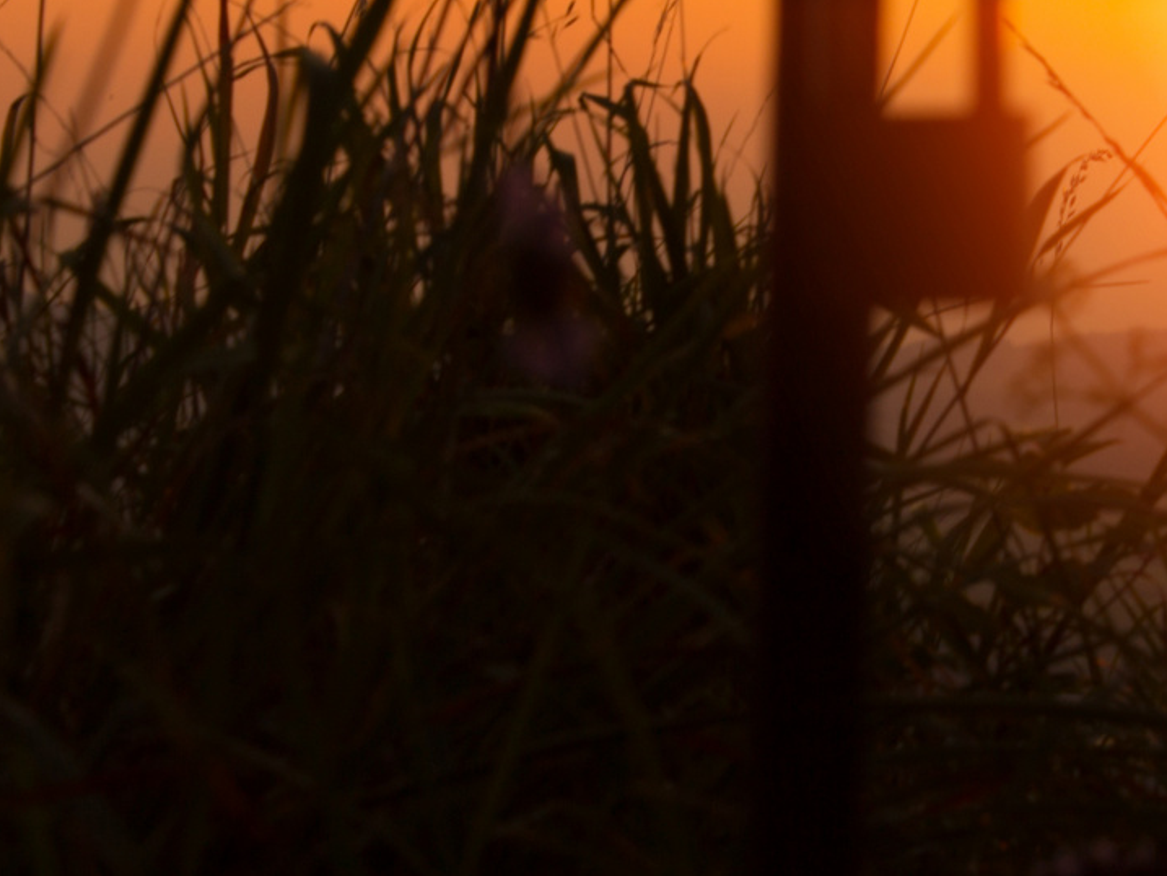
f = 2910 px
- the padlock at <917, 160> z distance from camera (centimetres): 43
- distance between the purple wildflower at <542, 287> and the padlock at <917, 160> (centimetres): 13
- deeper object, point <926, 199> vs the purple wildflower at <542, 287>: purple wildflower at <542, 287>
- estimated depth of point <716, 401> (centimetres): 65
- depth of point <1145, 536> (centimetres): 67
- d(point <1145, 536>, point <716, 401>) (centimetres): 10
